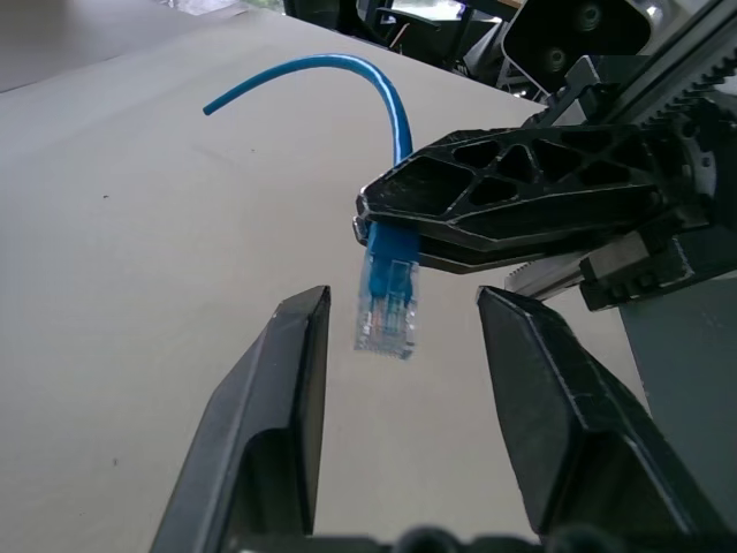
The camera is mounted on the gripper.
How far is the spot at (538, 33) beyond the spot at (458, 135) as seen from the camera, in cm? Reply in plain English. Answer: Close to 5.2 cm.
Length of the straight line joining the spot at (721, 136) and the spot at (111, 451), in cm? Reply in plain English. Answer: Approximately 18.2 cm.
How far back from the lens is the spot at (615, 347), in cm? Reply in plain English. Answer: The camera is 23.4 cm from the spot at (615, 347).
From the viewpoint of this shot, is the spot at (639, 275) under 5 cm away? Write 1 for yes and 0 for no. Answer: 0
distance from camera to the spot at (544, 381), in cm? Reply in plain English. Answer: I'd say 7.1 cm.
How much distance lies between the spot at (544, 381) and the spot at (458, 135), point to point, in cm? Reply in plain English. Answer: About 5.4 cm apart.
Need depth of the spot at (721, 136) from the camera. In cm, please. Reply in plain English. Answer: Its depth is about 9.7 cm.
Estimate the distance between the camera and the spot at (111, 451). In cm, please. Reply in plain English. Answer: About 13.8 cm from the camera.
